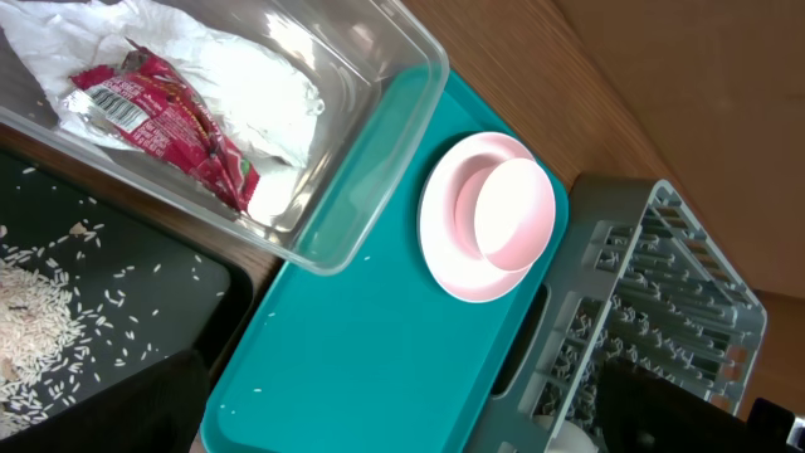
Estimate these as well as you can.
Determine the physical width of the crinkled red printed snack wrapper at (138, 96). 5.1 cm
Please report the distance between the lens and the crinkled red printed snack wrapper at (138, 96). 24.1 cm
